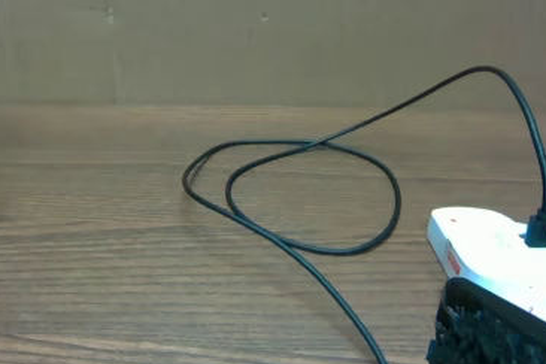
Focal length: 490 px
<question>Relative to the gripper in the camera image, which side does the black plug leave unoccupied, right or left?</question>
<answer>left</answer>
<question>If the black plug were shoved to the right across the picture, would it head toward the edge or the middle?</question>
<answer>the edge</answer>
